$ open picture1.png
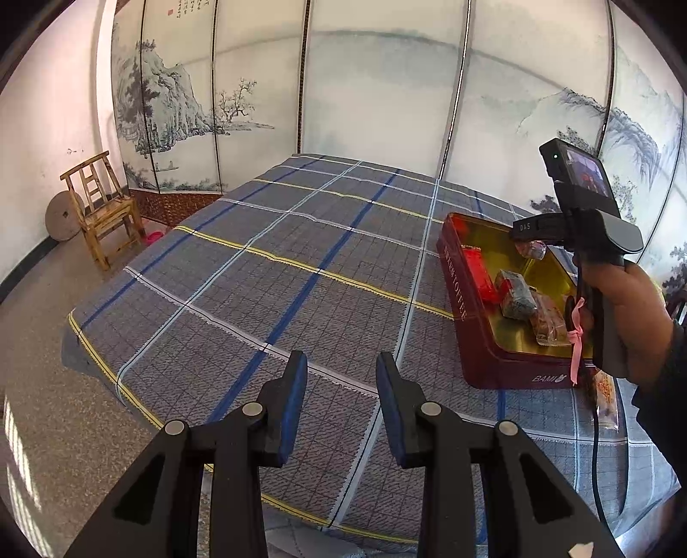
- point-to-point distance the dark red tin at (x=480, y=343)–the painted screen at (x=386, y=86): 78.5 centimetres.
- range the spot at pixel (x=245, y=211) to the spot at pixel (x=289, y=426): 38.5 centimetres.
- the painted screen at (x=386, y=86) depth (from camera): 61.2 centimetres.
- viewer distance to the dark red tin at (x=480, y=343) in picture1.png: 18.6 centimetres.
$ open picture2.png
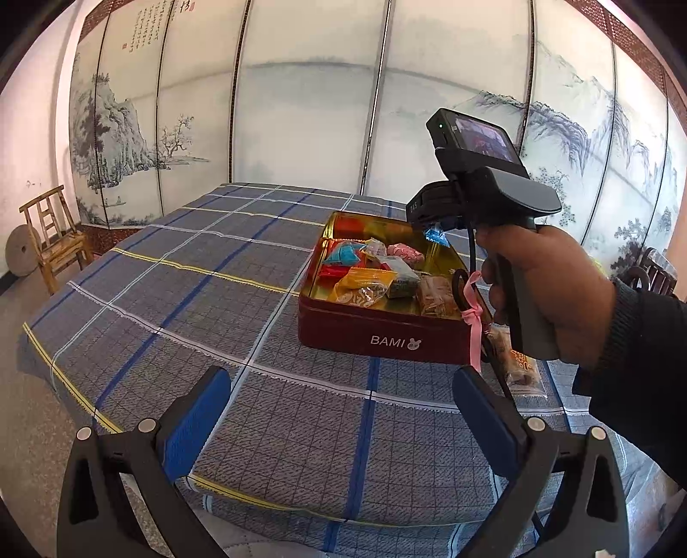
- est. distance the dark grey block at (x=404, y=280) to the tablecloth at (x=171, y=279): 28.7 centimetres.
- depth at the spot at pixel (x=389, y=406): 19.0 centimetres.
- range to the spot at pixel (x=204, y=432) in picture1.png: 6.6 centimetres.
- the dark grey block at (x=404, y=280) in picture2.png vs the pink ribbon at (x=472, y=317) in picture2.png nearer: The pink ribbon.
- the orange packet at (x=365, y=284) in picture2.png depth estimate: 26.0 centimetres.
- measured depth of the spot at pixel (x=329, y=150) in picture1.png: 81.5 centimetres.
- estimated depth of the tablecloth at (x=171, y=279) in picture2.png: 28.4 centimetres.
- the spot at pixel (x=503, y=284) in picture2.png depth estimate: 17.0 centimetres.
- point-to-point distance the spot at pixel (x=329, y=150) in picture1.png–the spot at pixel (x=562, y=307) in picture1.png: 82.3 centimetres.
